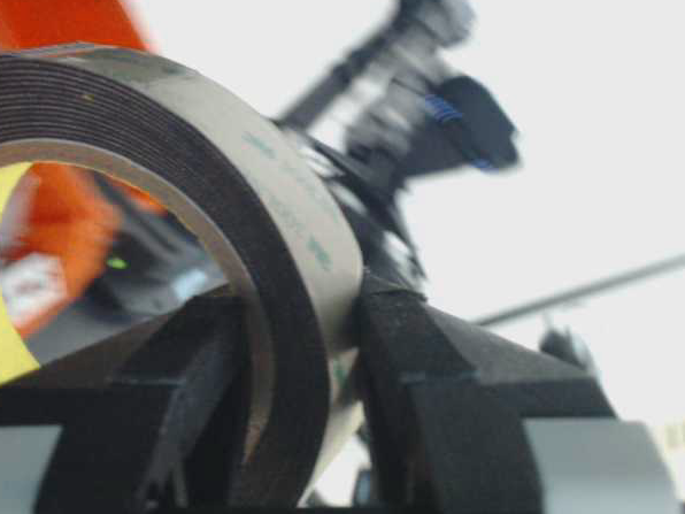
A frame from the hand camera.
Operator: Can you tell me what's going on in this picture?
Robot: A gripper with dark fingers is pinching the rim of a large roll of tape, with blurry orange and black equipment and a pale background behind it.
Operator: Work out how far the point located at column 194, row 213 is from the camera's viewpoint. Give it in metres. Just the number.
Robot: 0.12
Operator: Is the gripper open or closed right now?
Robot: It is closed on the rim of the tape roll.
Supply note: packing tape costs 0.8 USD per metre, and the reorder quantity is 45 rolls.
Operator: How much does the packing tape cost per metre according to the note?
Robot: The packing tape costs 0.8 USD per metre.
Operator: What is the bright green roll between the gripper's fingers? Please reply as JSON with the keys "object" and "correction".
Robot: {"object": "roll of tape", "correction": "The roll isn't bright green; it has a pale beige-grey outer face with faint green printing, and a dark brownish side."}
